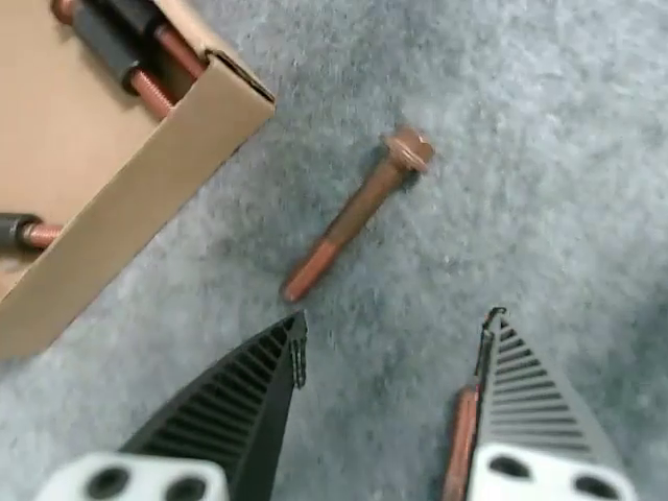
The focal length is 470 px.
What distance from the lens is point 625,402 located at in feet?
0.50

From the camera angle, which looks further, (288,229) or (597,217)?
(288,229)

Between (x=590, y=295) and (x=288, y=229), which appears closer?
(x=590, y=295)

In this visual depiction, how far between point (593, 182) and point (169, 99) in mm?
156

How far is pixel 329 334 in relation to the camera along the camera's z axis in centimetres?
17.6

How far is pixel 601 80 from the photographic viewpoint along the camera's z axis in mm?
153

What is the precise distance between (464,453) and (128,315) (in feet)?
0.47

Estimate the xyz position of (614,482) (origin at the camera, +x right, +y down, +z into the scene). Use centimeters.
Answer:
(4.2, 3.5, 7.1)

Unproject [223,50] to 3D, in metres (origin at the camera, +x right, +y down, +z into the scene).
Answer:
(-0.033, -0.059, 0.140)

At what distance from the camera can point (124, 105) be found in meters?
0.20

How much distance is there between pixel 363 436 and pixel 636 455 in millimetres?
89

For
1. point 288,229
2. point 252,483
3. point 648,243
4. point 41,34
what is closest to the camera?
point 252,483

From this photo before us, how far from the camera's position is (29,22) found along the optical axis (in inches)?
8.21

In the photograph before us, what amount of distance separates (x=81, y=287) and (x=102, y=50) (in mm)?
93

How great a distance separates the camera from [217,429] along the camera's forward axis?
0.09 m

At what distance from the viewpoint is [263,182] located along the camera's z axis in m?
0.18

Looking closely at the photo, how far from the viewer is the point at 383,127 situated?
0.17 metres

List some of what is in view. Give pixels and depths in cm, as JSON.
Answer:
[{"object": "bolt", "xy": [360, 210], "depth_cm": 16.6}]
